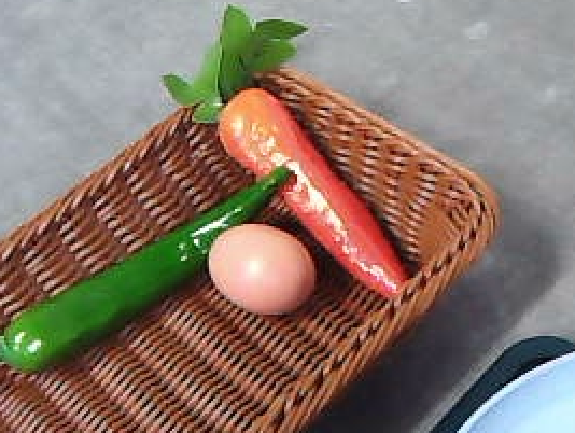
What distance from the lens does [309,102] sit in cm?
52.3

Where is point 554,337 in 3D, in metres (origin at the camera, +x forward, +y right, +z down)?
(0.461, 0.130, 0.059)

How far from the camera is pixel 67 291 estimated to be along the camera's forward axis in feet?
1.666

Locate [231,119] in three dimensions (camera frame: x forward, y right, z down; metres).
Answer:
(0.524, -0.028, -0.050)

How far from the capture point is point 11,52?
74.0 cm

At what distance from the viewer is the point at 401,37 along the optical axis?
2.127 feet

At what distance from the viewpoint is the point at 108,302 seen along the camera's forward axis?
0.498 meters

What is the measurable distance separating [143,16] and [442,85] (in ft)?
0.789

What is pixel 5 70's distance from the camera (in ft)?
2.391

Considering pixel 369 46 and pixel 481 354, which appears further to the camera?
pixel 369 46

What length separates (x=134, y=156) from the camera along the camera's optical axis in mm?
527

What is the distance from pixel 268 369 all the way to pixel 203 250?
0.070 m

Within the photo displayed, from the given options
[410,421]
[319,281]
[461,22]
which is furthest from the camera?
[461,22]

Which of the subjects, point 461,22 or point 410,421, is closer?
point 410,421

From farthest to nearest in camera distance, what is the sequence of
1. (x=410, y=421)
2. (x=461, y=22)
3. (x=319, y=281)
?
(x=461, y=22)
(x=319, y=281)
(x=410, y=421)

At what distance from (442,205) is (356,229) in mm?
45

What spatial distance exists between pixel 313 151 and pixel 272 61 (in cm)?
6.2

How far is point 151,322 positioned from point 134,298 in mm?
25

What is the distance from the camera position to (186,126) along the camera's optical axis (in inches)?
21.14

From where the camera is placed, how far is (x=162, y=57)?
2.281ft

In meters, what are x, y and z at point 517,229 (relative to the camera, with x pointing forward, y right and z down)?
(0.514, 0.123, 0.006)

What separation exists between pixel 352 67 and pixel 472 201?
0.214 meters
